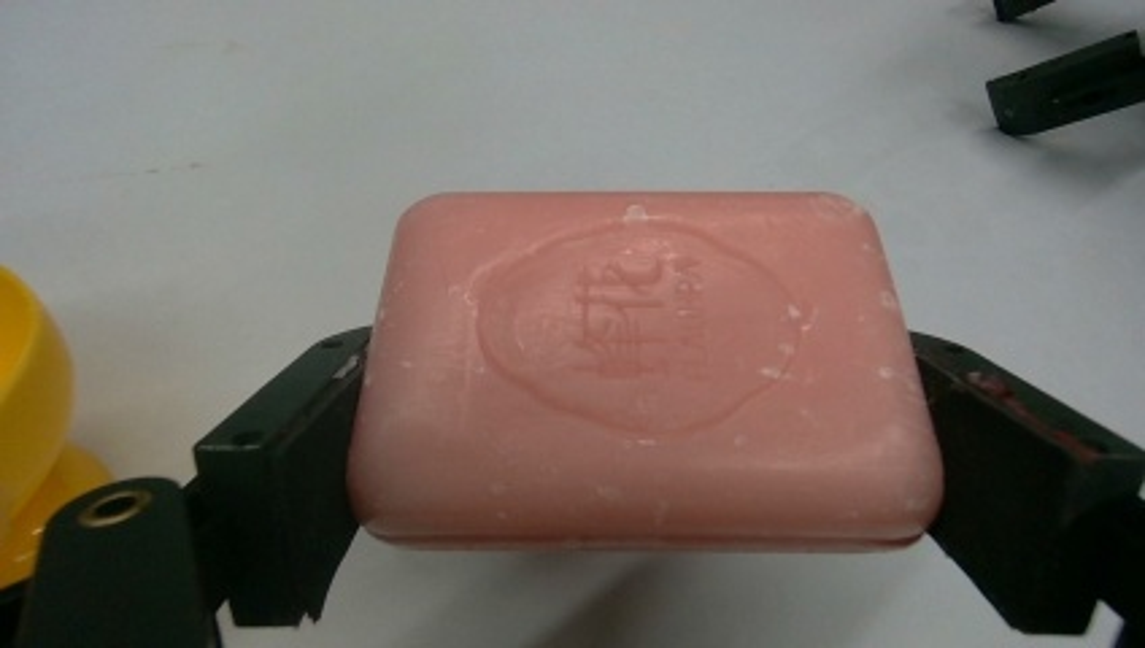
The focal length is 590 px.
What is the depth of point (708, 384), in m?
0.073
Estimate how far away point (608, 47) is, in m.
0.242
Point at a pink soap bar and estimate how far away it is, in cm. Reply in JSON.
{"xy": [641, 390], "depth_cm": 7.3}
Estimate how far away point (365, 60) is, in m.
0.233
